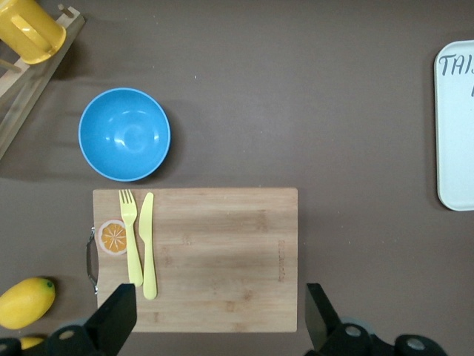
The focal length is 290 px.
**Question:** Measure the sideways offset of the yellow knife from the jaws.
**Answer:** Estimate: 14.1 cm to the left.

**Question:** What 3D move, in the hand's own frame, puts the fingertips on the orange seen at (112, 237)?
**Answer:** Move 19.5 cm to the left, 5.5 cm down and 29.5 cm forward.

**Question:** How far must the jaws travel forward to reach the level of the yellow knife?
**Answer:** Around 29.4 cm to go.

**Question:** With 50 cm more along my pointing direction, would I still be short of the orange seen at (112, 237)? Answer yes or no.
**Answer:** no

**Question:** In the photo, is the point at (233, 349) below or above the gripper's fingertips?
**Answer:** In the photo, the point at (233, 349) is below the gripper's fingertips.

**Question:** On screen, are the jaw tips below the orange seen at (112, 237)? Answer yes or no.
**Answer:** Yes.

